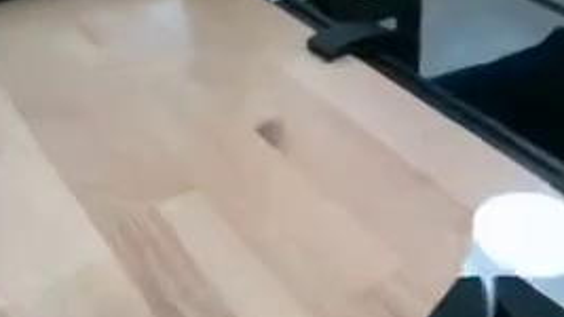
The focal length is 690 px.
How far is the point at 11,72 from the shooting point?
0.44 metres

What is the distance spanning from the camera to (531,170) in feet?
1.07

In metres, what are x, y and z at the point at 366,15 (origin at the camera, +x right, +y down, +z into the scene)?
(0.085, -0.141, 0.679)

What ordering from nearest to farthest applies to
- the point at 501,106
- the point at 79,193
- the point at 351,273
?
the point at 351,273 → the point at 79,193 → the point at 501,106

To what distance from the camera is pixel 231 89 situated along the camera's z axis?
0.41m

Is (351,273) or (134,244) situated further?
(134,244)

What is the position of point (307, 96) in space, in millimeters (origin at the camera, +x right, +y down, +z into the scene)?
(16, -36, 397)

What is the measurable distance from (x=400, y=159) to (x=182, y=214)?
0.11 metres

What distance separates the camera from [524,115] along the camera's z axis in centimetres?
66.3

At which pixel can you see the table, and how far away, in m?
(13,193), 0.347 m

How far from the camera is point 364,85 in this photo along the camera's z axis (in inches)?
15.86

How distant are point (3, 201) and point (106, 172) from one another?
0.05m

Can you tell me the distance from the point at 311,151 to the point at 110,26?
7.91 inches

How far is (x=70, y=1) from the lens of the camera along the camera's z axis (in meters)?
0.53

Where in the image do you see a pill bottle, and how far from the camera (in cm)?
(535, 250), 18.6 cm

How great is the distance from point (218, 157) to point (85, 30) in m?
0.18

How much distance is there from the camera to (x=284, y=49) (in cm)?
44.5

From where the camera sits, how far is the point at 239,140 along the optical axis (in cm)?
36.7

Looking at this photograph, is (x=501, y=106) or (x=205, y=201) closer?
(x=205, y=201)
